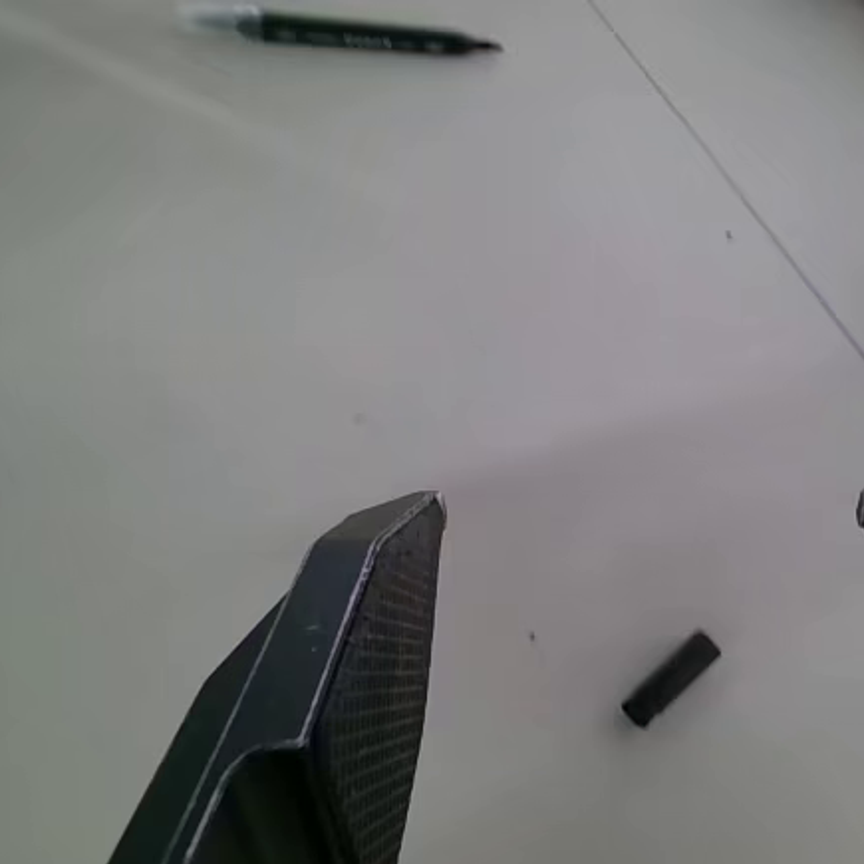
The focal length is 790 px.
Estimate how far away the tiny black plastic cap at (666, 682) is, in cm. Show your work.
True size ≈ 2.9 cm
Opposite edges: (630, 720), (710, 639)
Size in the image = √((710 - 630)² + (720 - 639)²) = 114 px
Depth = focal length · true size / size in the image = 790 · 2.9 / 114 = 20.1 cm
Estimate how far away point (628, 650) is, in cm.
19.8
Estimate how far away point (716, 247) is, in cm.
30.6
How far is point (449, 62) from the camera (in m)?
0.328
